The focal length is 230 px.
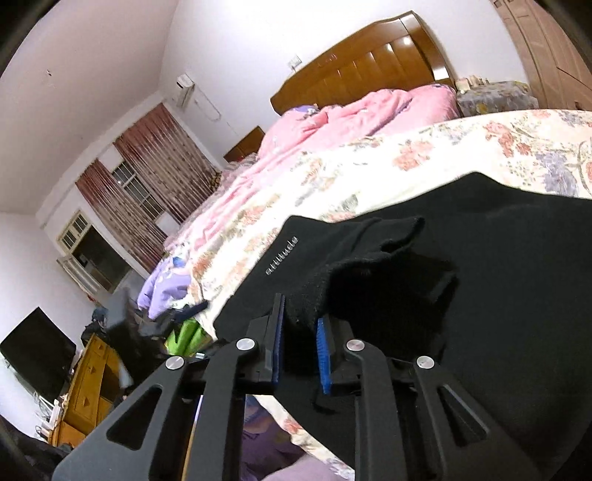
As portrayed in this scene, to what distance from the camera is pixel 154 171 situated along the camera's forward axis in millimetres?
3485

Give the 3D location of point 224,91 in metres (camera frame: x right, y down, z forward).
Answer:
(-1.000, -2.099, 2.458)

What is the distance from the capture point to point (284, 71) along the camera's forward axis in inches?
69.97

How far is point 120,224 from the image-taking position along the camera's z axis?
3.122m

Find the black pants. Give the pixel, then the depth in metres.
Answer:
(481,281), 0.138 metres

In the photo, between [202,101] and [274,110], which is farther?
[202,101]

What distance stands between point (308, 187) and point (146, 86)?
4.507 m

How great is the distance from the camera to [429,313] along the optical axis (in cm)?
15.0

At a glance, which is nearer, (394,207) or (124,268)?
(394,207)

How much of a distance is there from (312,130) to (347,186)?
1.129 m

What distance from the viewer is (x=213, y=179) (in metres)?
4.207

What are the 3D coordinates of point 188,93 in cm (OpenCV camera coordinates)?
(-181.2, -253.5, 285.6)

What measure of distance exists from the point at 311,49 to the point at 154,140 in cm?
345.5

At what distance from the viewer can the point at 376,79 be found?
4.061 feet

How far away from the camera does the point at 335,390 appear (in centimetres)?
6.3

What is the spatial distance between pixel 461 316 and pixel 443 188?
0.139 meters

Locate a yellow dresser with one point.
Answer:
[89, 385]

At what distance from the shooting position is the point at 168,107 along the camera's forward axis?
133.21 inches

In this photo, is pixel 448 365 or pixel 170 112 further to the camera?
pixel 170 112
